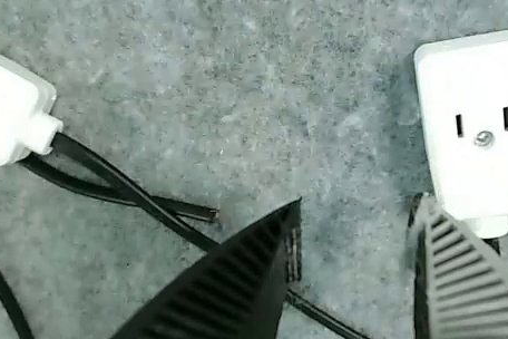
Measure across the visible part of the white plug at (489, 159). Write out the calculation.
True size ≈ 6.0 cm
Edge pixels: (473, 35), (499, 236)
Size in the image = √((499 - 473)² + (236 - 35)²) = 203 px
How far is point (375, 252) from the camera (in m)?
0.167
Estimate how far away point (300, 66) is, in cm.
14.8
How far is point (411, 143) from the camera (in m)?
0.153
